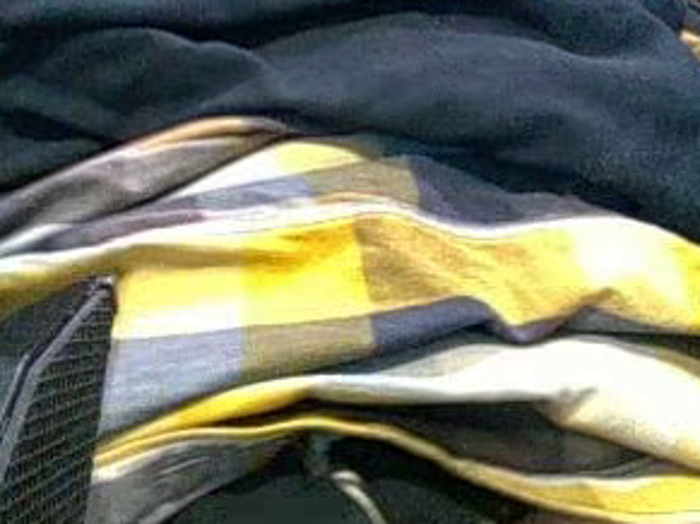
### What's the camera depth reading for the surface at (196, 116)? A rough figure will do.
0.31 metres

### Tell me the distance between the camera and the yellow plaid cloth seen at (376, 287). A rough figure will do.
0.26 metres

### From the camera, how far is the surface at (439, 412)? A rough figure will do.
0.25 metres

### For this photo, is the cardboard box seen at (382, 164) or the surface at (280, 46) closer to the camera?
Not in the image

